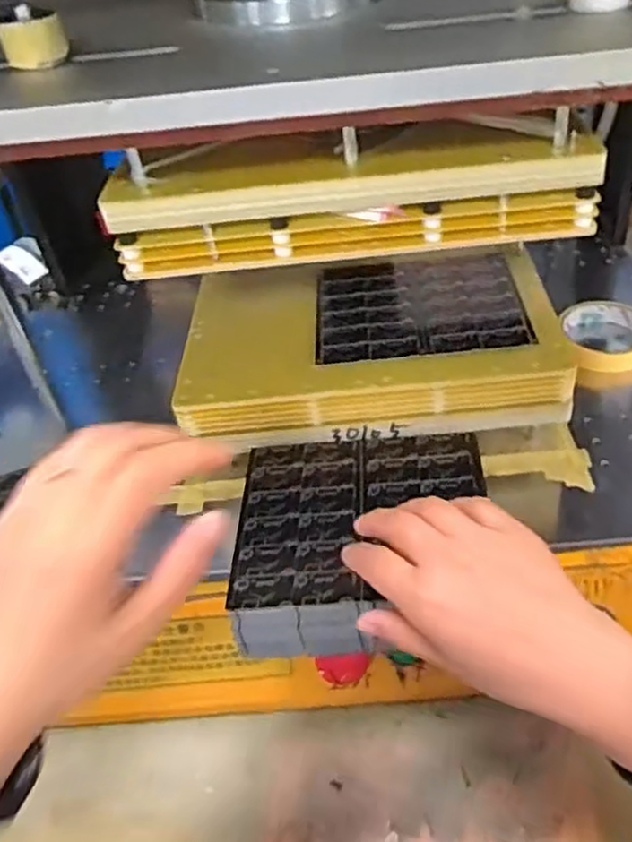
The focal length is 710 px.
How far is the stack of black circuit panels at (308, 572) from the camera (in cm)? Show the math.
Edge pixels: (242, 495), (486, 495)
Actual size ≈ 16.6 cm
Apparent size = 486 − 242 = 244 px
Distance from the camera = focal length × actual size ÷ apparent size = 710 × 16.6 ÷ 244 = 48.3 cm
